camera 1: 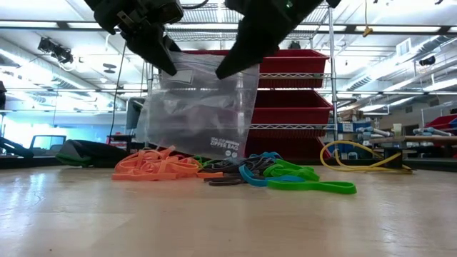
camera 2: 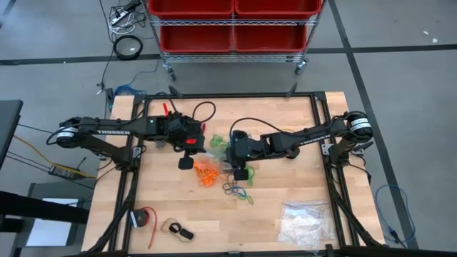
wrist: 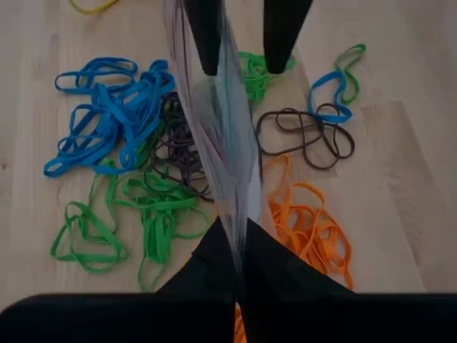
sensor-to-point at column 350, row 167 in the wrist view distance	0.292 metres
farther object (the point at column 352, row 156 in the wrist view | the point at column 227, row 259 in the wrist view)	the point at column 352, row 156 in the wrist view
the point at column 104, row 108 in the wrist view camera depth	0.285 metres
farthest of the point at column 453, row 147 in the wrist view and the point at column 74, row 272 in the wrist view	the point at column 453, row 147 in the wrist view
